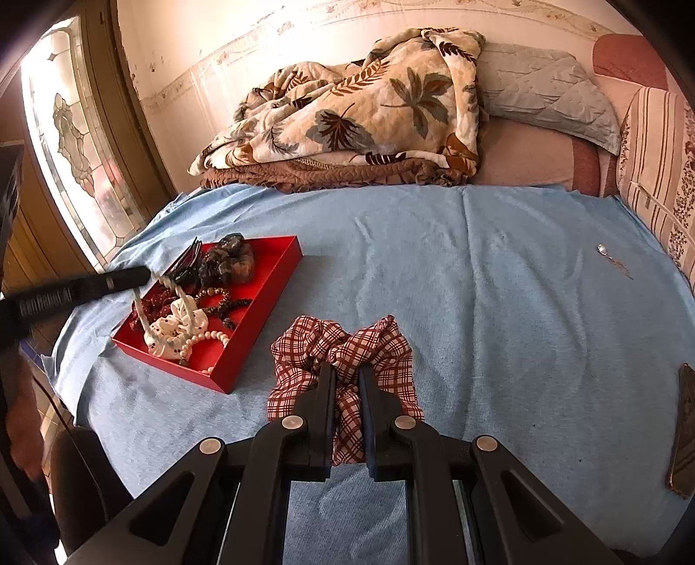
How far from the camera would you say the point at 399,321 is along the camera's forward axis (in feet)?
0.90

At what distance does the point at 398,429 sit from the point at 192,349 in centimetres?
29.4

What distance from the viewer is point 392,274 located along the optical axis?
33.0 cm

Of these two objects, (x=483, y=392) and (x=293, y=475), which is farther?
(x=483, y=392)

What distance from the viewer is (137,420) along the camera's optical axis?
225 mm

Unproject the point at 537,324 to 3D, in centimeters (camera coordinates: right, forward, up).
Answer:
(20.5, 22.7, -2.5)

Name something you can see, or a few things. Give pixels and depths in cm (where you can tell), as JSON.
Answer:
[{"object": "blue cloth", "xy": [478, 283], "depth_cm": 28.8}, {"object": "red-and-white checked scrunchie", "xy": [343, 348], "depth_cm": 12.3}, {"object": "pearl necklace", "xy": [185, 315]}]

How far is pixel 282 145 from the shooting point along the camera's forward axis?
530 millimetres

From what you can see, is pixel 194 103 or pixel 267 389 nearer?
pixel 267 389

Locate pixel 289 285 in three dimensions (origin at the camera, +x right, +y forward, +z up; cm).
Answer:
(-7.1, 35.2, 2.0)

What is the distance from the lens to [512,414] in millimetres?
174

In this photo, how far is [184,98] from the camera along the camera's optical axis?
780 mm

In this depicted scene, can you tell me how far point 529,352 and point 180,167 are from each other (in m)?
1.49

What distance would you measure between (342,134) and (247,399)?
19.96 inches

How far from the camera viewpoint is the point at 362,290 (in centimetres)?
31.9

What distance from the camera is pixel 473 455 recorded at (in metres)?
0.06

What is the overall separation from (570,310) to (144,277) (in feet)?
1.34

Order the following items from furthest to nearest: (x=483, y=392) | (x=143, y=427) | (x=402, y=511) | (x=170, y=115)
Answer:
1. (x=170, y=115)
2. (x=143, y=427)
3. (x=483, y=392)
4. (x=402, y=511)
